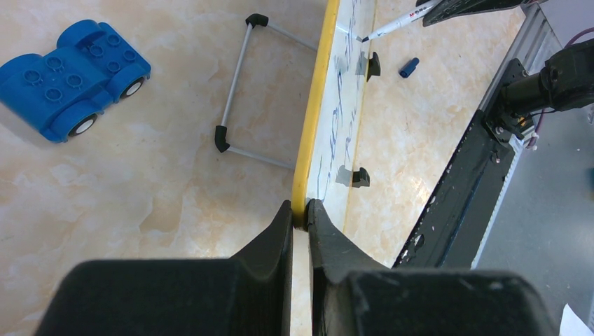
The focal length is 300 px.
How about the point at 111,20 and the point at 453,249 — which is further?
the point at 453,249

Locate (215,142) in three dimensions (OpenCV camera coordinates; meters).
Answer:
(-0.082, -0.024, 0.287)

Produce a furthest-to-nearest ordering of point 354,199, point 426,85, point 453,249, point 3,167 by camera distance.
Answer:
point 426,85 → point 453,249 → point 354,199 → point 3,167

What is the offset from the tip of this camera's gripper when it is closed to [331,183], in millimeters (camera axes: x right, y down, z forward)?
(19, -9, 46)

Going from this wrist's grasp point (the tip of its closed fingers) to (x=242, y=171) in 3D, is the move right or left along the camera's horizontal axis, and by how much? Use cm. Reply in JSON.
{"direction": "left", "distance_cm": 5.9}

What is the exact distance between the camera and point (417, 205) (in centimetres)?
41.5

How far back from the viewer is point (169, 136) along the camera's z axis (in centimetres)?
27.3

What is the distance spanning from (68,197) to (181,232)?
0.294 ft

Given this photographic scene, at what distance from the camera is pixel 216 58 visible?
303 mm

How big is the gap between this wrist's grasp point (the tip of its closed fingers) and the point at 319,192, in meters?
0.014

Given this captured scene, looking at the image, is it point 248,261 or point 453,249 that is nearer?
point 248,261

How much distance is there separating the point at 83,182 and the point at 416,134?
0.395 m

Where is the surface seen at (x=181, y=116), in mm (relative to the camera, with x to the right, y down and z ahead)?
(-112, -48, 280)

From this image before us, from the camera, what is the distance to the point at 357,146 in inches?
14.50

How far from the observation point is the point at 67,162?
0.234 m

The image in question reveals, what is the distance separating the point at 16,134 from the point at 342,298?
28.4cm

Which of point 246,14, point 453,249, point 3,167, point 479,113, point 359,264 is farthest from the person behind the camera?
point 479,113

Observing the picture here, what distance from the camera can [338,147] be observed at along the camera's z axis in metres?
0.206

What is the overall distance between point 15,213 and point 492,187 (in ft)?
1.946

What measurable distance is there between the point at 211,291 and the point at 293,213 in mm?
96

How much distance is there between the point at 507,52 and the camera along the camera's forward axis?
590 mm

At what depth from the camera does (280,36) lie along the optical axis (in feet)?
1.126

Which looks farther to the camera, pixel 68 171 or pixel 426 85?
pixel 426 85

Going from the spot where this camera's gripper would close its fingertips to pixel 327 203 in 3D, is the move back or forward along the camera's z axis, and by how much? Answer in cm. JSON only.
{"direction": "forward", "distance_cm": 3.7}

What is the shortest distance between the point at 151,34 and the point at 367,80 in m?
0.249

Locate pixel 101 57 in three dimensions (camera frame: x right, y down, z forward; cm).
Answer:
(-15.9, -8.8, 23.7)

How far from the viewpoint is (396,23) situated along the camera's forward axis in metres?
0.268
